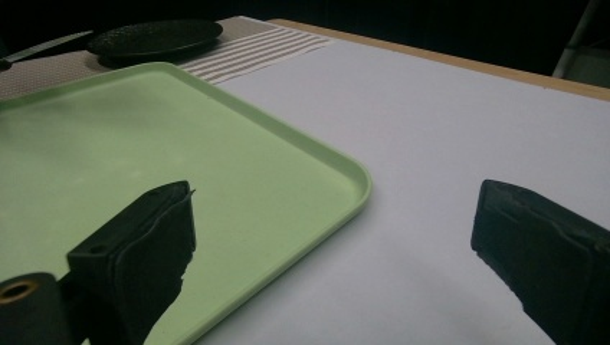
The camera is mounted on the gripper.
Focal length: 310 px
depth of the spot at pixel column 488, row 56
I need it in centimetres. Answer: approx. 145.4 centimetres
How far into the scene is the spot at pixel column 397, row 252, counting from the camera, in centimetres? Answer: approx. 18.4 centimetres
The spot at pixel column 143, row 28 — depth, in centimetres? Answer: approx. 55.6 centimetres
Depth estimate for the spot at pixel column 560, row 199, please. I need it in centimetres. Answer: approx. 21.6 centimetres
Need depth of the spot at pixel column 33, row 150 from the camera. I need it in centimetres. Answer: approx. 27.7 centimetres
What's the range from the camera to the spot at pixel column 75, row 108, in centimetres? Answer: approx. 34.1 centimetres
